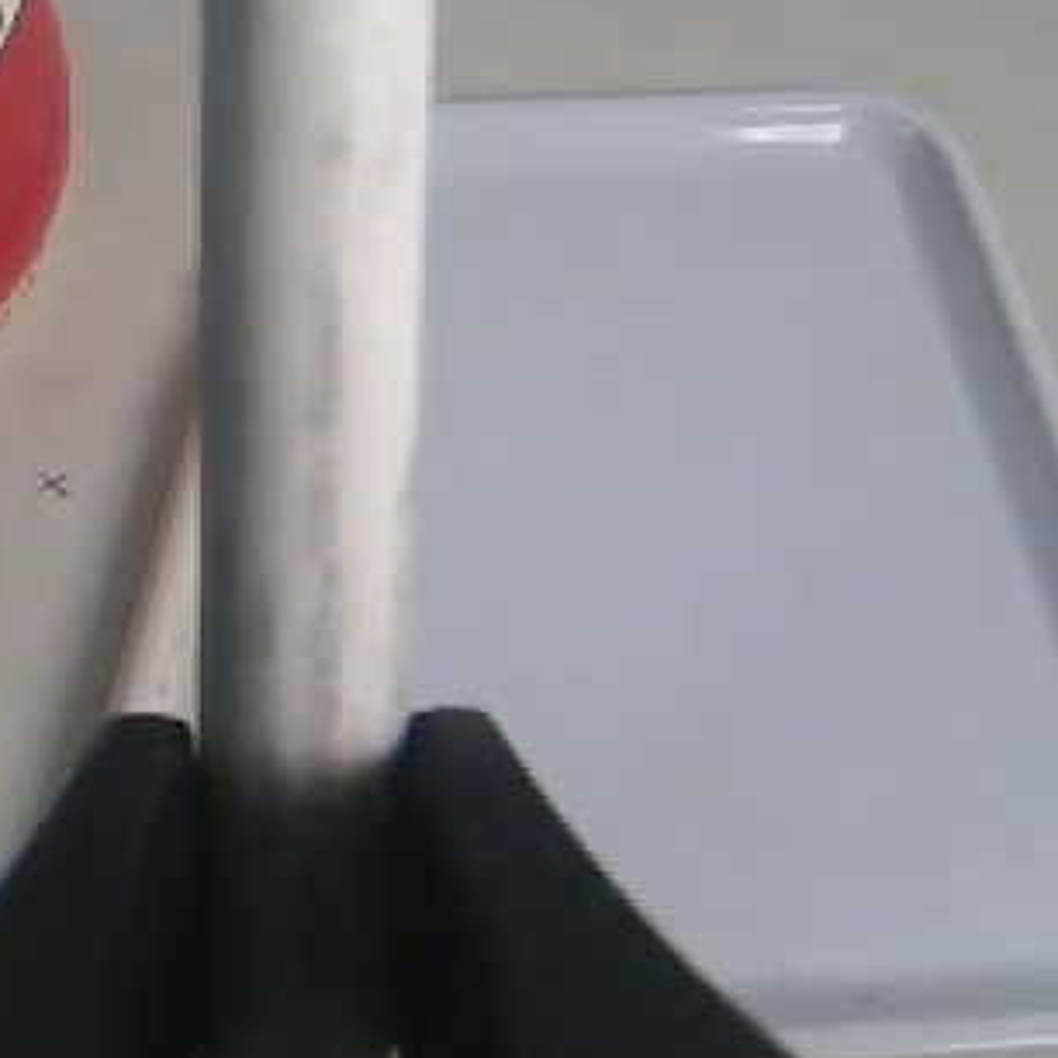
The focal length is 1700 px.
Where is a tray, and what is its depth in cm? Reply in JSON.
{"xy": [776, 572], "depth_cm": 41.1}
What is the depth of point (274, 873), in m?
0.105
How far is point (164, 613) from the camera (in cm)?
40.2
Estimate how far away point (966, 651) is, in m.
0.401
